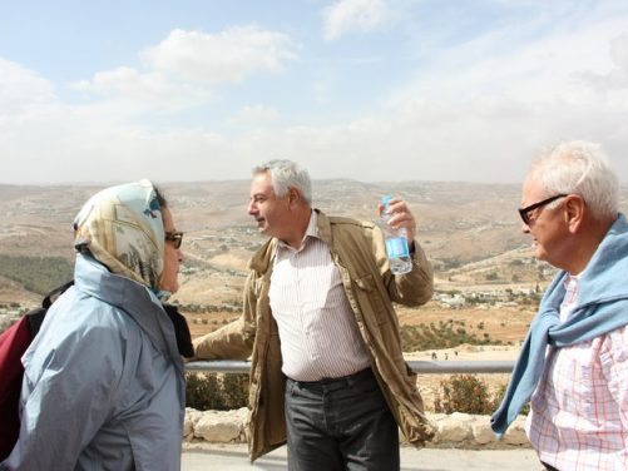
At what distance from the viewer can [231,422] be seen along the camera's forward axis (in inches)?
189

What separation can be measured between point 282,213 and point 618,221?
5.06 ft

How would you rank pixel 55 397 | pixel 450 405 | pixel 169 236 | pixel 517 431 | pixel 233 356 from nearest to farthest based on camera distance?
pixel 55 397 < pixel 169 236 < pixel 233 356 < pixel 517 431 < pixel 450 405

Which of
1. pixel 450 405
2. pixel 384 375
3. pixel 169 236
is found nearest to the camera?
pixel 169 236

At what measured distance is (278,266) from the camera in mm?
2961

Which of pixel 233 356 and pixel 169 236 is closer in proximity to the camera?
pixel 169 236

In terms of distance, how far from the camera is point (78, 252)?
1.84 m

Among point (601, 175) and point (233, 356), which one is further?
point (233, 356)

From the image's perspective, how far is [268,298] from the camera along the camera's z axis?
9.65 ft

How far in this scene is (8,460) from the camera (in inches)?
65.0

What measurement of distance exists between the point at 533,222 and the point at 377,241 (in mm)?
1062

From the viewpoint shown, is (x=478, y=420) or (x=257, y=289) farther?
(x=478, y=420)

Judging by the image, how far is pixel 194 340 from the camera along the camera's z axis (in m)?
3.15

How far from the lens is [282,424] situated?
305cm

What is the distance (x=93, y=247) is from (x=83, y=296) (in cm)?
15

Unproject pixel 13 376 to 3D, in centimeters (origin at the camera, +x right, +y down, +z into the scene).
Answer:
(-93, 44, 175)

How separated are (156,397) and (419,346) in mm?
28700

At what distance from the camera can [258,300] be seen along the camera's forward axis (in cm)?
294

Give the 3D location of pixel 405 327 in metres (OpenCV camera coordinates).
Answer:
(6.29, 6.36, 40.46)

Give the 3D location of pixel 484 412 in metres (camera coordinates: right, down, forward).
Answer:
(2.16, 2.25, 7.49)

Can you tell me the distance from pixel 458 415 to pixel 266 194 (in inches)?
118

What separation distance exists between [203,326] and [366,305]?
36.0 metres

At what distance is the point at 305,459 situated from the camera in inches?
109
